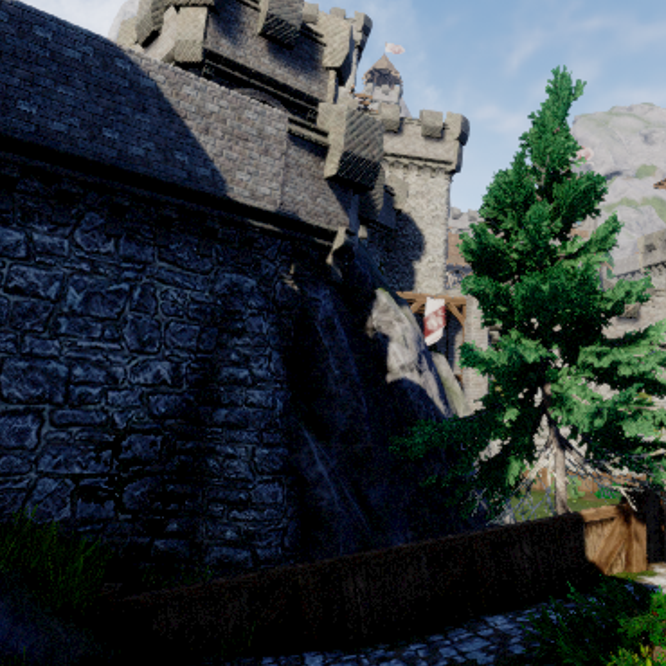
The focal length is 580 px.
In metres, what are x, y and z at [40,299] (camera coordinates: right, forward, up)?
(-5.41, 10.67, 0.66)

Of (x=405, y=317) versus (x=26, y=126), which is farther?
(x=405, y=317)

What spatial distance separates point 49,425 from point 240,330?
4.10 metres

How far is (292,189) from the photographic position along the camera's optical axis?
13.6m

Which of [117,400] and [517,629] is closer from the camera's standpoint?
[517,629]

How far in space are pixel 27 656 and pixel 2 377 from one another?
434cm

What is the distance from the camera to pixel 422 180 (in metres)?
38.8

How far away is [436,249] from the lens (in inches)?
1518

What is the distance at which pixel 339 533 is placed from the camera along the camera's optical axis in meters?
12.2

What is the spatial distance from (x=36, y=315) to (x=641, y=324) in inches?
1272

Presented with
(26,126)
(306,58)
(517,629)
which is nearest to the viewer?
(517,629)

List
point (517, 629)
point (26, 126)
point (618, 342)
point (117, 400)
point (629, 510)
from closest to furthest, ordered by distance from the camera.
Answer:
point (517, 629) → point (26, 126) → point (629, 510) → point (117, 400) → point (618, 342)

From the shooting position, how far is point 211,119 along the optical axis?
40.2 feet

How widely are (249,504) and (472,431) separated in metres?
4.61

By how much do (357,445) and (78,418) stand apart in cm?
593

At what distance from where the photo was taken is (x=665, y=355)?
423 inches

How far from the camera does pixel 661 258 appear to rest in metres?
61.5

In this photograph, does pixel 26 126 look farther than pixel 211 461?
No

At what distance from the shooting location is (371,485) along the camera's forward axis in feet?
44.0

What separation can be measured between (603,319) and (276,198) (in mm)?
7593

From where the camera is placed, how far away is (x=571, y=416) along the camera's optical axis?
10.9 meters

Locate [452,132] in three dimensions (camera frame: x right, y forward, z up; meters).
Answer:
(8.37, 38.76, 14.08)

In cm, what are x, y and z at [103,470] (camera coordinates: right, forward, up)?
(-438, 1143, -256)
